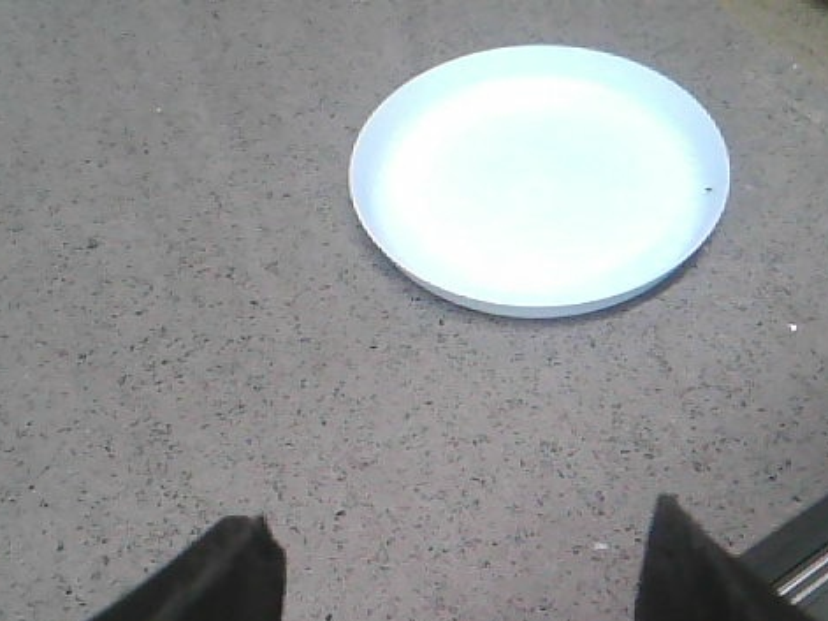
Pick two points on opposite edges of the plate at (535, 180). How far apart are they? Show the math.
Actual size ≈ 18.0 cm
Opposite edges: (350, 182), (728, 182)
Apparent size = 728 - 350 = 378 px
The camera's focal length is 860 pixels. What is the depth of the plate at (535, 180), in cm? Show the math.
Depth = focal length * actual size / apparent size = 860 * 18.0 / 378 = 41.0 cm
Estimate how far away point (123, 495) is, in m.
0.347
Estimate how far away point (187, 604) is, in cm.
9.0
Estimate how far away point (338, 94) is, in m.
0.485
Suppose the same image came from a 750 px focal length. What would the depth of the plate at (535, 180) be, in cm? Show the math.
Depth = focal length * actual size / apparent size = 750 * 18.0 / 378 = 35.7 cm
